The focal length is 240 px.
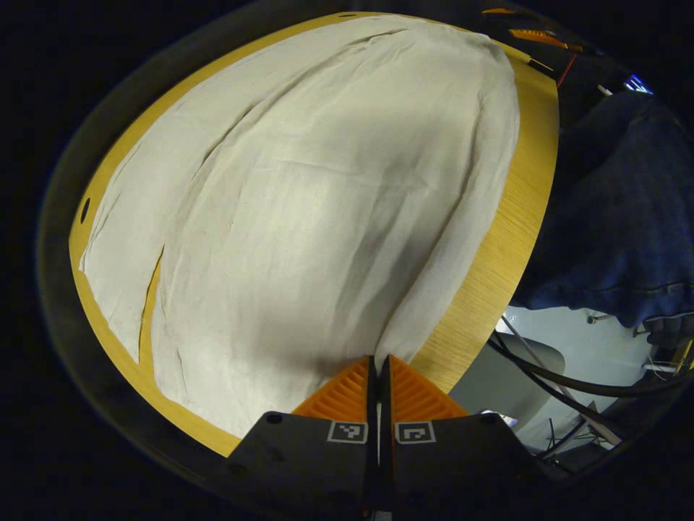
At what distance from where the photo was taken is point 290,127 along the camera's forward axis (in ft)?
0.532

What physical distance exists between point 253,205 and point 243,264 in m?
0.048

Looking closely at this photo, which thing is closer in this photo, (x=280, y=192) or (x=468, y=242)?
(x=468, y=242)

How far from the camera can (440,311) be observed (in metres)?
0.136

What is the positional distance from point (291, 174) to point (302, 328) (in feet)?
0.406

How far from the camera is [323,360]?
0.468ft

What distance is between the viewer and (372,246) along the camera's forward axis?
0.487ft

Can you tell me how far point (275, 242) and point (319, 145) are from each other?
9.0 cm

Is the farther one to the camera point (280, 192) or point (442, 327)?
point (280, 192)

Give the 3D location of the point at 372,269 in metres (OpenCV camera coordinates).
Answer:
(0.016, 0.007, 0.147)

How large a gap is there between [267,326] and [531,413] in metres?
0.651

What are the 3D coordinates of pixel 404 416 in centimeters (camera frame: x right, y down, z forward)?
(2.1, 7.6, 7.6)

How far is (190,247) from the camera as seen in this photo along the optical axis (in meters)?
0.158

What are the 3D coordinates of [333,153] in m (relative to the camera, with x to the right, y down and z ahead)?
(-0.013, -0.092, 0.158)

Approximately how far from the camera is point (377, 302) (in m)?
0.144

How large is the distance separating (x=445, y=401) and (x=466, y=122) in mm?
235

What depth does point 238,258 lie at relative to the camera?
15.5 centimetres

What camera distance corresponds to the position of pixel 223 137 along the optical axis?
0.162 m

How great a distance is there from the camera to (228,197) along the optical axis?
16.0 cm

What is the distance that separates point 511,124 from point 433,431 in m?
0.264
